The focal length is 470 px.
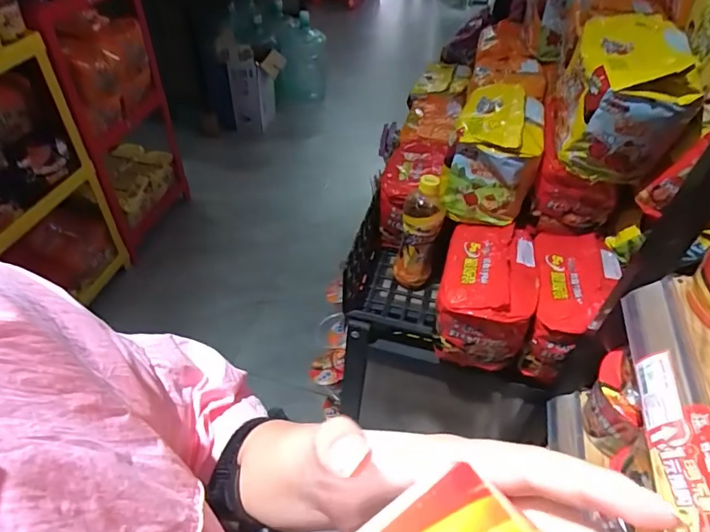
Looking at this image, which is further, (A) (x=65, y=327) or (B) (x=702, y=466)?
(B) (x=702, y=466)

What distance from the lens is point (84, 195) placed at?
1.902 m

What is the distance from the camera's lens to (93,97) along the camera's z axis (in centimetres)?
152.6

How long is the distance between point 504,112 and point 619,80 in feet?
0.668

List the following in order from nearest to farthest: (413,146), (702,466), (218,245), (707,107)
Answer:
(702,466)
(707,107)
(413,146)
(218,245)

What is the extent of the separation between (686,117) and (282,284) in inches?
63.51

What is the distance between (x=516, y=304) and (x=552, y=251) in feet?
0.514

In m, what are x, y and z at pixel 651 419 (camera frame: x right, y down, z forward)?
(0.272, 0.141, 0.434)

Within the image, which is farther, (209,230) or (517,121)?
(209,230)

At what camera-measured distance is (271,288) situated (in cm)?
199.6

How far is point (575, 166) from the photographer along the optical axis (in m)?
0.660

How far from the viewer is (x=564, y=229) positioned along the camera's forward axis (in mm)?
753

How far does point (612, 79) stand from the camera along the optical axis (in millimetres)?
546

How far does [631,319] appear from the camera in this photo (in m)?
0.532

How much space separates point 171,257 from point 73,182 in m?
0.533

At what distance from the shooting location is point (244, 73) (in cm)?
237.0

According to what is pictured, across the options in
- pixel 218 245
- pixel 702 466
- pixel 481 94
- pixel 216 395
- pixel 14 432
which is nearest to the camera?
pixel 14 432

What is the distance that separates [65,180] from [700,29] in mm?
1551

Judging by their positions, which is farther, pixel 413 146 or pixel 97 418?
pixel 413 146

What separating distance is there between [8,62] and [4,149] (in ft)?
0.793

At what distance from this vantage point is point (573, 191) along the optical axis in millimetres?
691

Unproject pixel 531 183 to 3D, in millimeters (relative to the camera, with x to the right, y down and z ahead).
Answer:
(272, -127, 730)

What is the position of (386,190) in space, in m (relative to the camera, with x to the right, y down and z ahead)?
(0.055, -0.134, 0.836)
